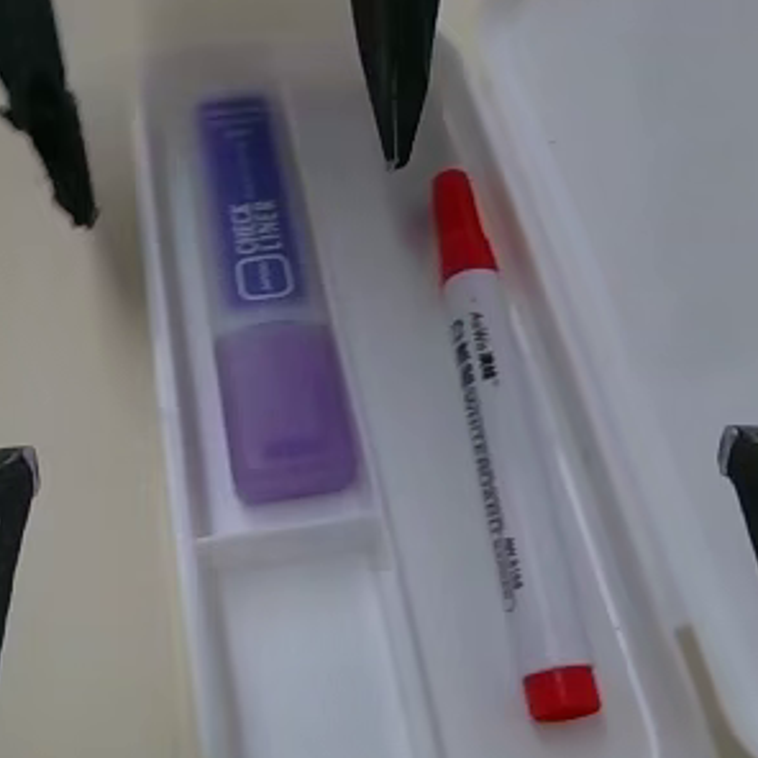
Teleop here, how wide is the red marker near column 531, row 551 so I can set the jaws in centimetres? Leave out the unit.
1.3
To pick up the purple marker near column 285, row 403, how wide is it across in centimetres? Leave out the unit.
2.3
